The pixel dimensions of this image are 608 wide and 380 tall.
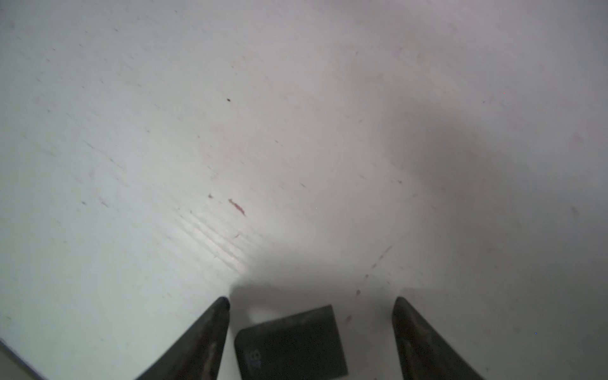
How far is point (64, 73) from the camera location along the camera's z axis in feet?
0.333

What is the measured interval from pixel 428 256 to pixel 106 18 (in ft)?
0.601

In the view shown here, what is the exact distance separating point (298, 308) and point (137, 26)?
145 mm

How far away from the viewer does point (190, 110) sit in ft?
0.325

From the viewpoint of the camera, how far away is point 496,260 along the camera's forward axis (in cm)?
9.5

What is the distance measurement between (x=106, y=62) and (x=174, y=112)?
0.132 ft

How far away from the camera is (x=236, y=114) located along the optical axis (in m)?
0.098

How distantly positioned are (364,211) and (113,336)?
0.128 metres

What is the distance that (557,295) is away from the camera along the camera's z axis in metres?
0.094

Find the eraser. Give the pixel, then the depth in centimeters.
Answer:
(292, 342), 8.9 centimeters

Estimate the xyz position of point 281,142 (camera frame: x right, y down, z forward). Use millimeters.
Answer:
(-11, -20, 98)

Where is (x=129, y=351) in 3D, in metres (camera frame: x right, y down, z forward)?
(-0.082, 0.070, 0.098)

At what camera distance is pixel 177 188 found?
0.099 m

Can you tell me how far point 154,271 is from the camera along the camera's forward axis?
0.323 ft

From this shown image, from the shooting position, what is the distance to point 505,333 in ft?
0.310
